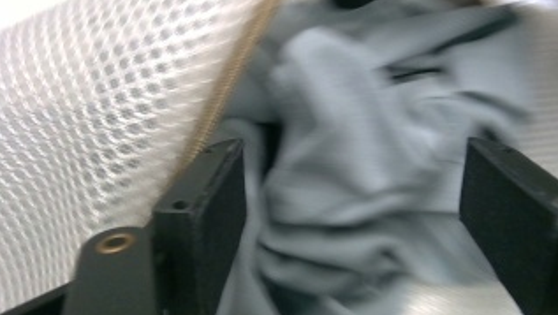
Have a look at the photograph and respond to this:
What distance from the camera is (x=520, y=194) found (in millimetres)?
70

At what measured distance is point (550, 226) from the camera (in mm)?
61

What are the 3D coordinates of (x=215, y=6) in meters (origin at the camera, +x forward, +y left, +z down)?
(0.109, 0.018, -0.043)

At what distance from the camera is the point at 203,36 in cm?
11.0

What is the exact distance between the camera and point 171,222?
68mm

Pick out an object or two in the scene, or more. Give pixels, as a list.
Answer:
- grey cloth (347, 178)
- mesh (74, 92)

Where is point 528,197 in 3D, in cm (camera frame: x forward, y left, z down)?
(6.7, -4.6, 0.8)

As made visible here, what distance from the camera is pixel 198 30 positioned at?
4.32 inches

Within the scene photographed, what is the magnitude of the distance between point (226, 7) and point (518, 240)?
9.3cm

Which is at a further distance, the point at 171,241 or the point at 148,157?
the point at 148,157

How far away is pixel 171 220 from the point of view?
0.224 feet

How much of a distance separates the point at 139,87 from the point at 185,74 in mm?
14

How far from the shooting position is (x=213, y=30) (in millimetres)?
109

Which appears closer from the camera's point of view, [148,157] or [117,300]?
[117,300]

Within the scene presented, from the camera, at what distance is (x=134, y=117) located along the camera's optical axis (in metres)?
0.114

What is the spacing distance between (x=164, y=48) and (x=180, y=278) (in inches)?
2.72
